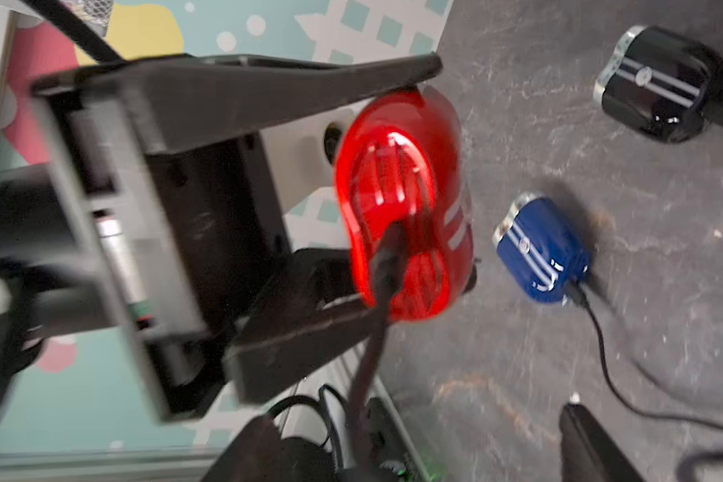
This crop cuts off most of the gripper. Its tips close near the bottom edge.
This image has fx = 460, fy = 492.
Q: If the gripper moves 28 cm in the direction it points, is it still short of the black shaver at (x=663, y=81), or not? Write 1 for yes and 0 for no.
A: 0
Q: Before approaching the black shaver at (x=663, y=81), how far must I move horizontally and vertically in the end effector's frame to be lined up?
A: 13.9 cm to the right / 2.1 cm up
